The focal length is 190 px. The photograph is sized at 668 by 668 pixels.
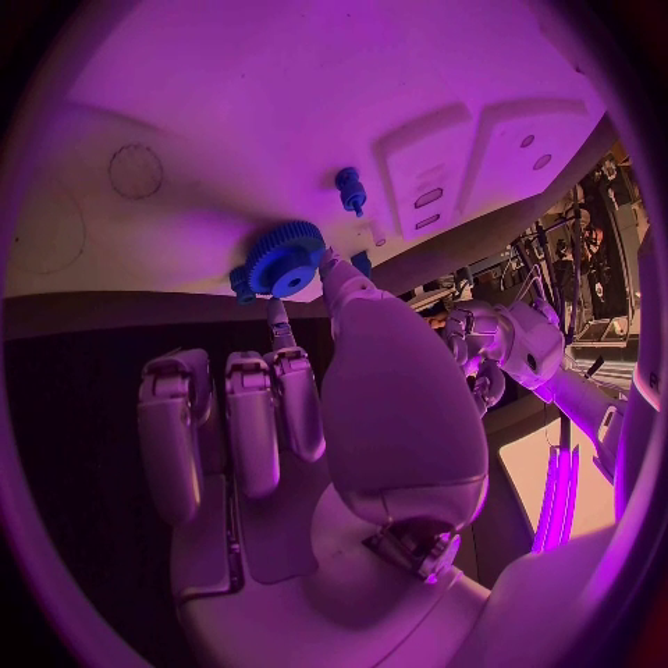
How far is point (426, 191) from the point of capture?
0.11 m

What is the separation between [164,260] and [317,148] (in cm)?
10.7

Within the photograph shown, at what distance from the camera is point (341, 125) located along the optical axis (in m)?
0.06

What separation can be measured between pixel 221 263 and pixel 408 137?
0.14m

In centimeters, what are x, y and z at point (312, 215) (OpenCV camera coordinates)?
(-1.1, -6.3, 11.5)

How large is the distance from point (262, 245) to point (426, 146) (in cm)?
10.7

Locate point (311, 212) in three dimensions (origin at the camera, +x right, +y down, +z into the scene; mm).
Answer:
(-11, -63, 112)

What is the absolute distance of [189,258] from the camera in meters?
0.10

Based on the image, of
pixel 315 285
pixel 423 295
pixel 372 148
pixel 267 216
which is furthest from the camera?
pixel 423 295

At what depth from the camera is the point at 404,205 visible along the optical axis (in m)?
0.12

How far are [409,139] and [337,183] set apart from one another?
0.142 ft

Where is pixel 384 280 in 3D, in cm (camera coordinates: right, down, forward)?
(10.9, -8.2, 35.1)

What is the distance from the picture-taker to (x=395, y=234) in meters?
0.18

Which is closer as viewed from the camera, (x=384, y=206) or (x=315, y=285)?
(x=384, y=206)

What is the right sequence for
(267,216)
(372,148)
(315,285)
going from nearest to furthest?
(372,148) < (267,216) < (315,285)

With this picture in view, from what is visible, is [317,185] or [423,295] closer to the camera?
[317,185]

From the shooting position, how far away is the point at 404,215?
133mm

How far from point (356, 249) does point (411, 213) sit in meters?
0.07

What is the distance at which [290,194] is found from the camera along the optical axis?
0.09 metres

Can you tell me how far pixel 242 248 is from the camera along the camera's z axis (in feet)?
0.39

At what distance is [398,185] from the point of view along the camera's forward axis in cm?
9.8

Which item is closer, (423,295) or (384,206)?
(384,206)

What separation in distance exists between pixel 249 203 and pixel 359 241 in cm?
11.3
